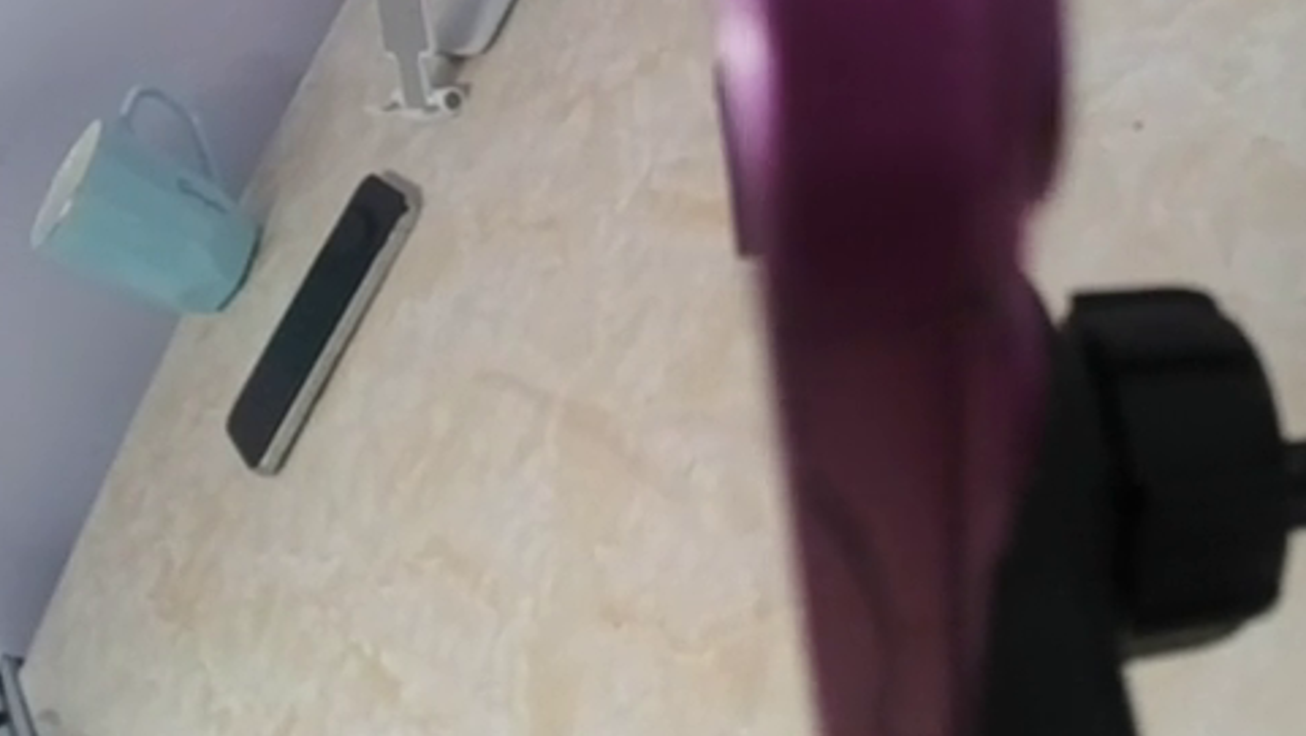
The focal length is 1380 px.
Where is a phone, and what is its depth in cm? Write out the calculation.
Pixel: (272, 408)
Edges: (244, 459), (398, 178)
Size in the image = √((398 − 244)² + (459 − 178)²) = 320 px
Physical size ≈ 15.0 cm
Depth = focal length × physical size ÷ size in the image = 1380 × 15.0 ÷ 320 = 64.7 cm
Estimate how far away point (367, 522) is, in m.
0.52
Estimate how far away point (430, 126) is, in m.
0.66
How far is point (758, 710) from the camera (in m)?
0.33
